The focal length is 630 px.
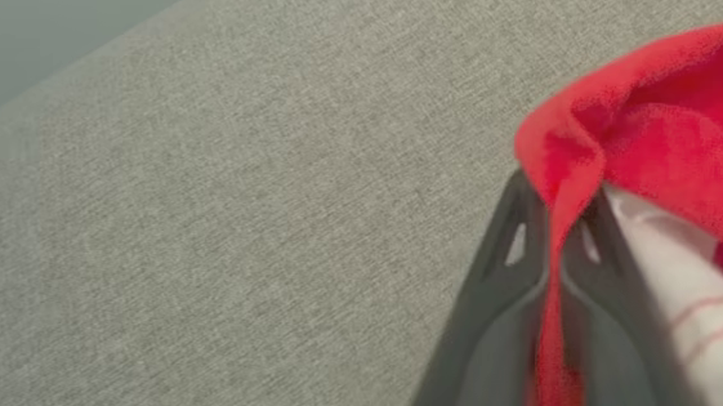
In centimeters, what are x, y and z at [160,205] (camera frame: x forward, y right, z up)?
(24.8, -6.9, 0.0)

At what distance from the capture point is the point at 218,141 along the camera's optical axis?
0.253 m

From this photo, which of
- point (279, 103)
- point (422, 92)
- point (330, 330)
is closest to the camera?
point (330, 330)

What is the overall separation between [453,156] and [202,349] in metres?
0.098

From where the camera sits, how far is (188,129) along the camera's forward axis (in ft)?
0.857

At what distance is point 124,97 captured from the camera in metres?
0.288

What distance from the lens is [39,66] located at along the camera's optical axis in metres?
0.605

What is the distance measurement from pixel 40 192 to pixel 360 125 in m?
0.130

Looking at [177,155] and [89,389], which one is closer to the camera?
[89,389]

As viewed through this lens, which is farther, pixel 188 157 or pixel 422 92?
pixel 188 157

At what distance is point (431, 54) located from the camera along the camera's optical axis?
0.762 ft

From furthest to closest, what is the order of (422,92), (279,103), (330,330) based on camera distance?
(279,103)
(422,92)
(330,330)

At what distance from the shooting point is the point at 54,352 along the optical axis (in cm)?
23.7

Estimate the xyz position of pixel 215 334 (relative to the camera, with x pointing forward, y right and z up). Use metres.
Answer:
(0.217, -0.043, -0.040)

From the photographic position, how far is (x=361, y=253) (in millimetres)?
209

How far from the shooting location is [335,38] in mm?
254

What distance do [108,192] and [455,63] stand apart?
13.6 centimetres

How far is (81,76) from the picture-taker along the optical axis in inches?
12.36

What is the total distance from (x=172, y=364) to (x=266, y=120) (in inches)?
3.47

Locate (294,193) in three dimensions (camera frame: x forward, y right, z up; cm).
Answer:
(22.8, -2.2, 0.3)

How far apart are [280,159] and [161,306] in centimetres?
6.0

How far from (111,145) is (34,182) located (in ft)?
0.112

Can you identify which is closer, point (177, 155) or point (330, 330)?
point (330, 330)
